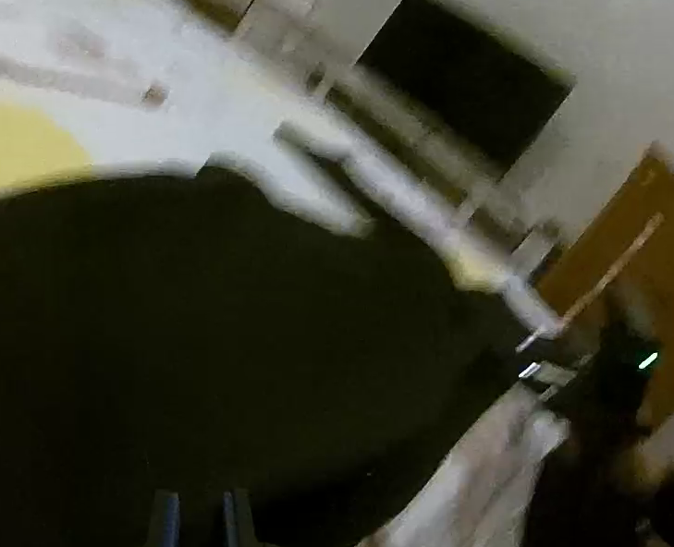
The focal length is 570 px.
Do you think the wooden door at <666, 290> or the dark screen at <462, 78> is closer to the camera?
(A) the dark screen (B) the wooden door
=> (B) the wooden door
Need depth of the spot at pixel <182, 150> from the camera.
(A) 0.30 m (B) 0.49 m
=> (B) 0.49 m
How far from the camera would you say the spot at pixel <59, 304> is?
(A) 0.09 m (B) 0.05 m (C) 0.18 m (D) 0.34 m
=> (C) 0.18 m
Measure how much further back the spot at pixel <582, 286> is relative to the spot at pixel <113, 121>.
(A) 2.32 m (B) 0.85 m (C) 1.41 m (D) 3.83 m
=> (C) 1.41 m
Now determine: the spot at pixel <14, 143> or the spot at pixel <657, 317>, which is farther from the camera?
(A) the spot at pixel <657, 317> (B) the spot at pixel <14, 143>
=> (A) the spot at pixel <657, 317>
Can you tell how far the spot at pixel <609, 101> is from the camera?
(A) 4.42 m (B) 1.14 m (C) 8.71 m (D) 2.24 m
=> (D) 2.24 m
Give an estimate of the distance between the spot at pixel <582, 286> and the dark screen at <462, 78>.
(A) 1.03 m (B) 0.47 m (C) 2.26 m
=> (A) 1.03 m
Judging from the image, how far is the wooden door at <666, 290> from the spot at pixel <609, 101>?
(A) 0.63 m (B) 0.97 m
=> (B) 0.97 m
